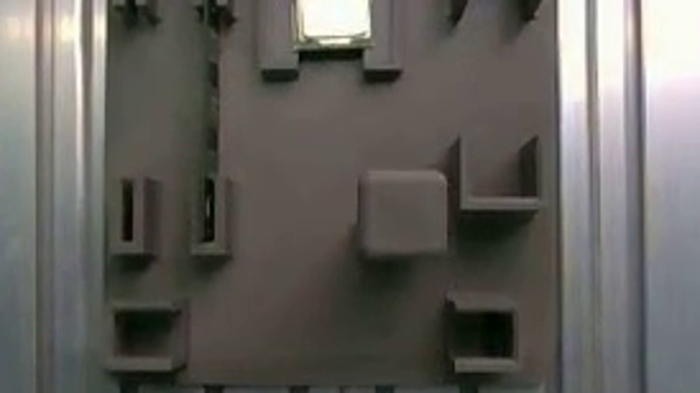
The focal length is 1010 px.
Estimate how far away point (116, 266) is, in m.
0.46
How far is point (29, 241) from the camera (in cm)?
47.1
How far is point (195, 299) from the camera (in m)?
0.46
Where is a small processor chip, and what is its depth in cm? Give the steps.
Location: (338, 6)
Endpoints: (297, 8), (369, 8)
Size in the image = 369 − 297 = 72 px
Actual size ≈ 3.2 cm
Distance = focal length × actual size / size in the image = 1010 × 3.2 / 72 = 44.9 cm
